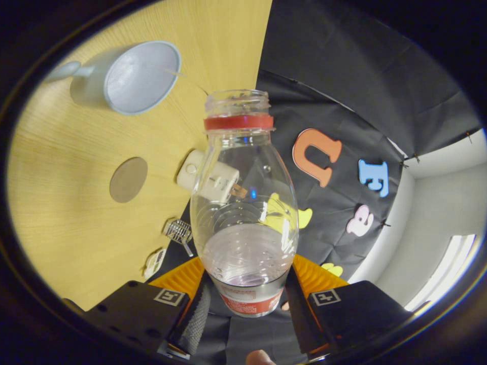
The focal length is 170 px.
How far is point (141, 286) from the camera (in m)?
0.067
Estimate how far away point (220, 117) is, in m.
0.072
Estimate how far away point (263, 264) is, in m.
0.086
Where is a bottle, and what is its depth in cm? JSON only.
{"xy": [242, 201], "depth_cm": 7.9}
